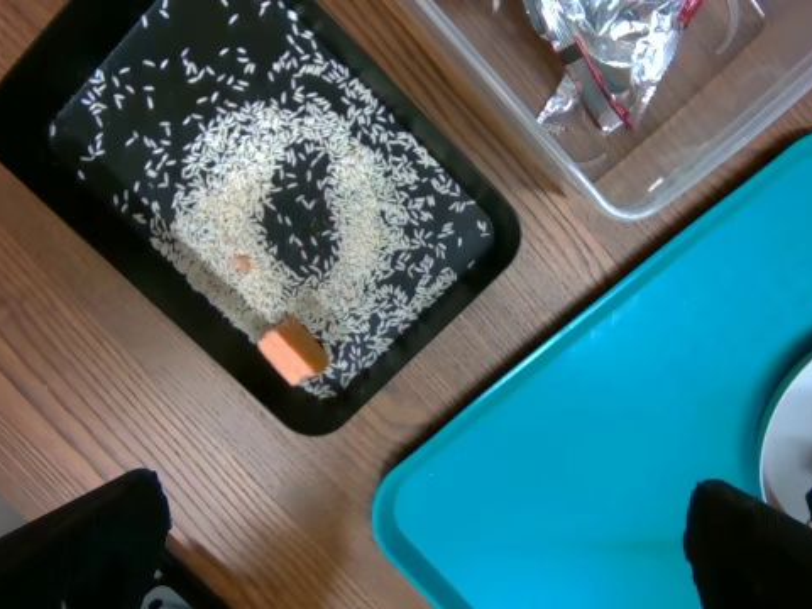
- Which half of the photo would a careless crop have to discard to lose the part of the black tray located at (90, 26), right or left?
- left
- If you had to point to where the black tray located at (90, 26) is, would you point right or left of centre?
- left
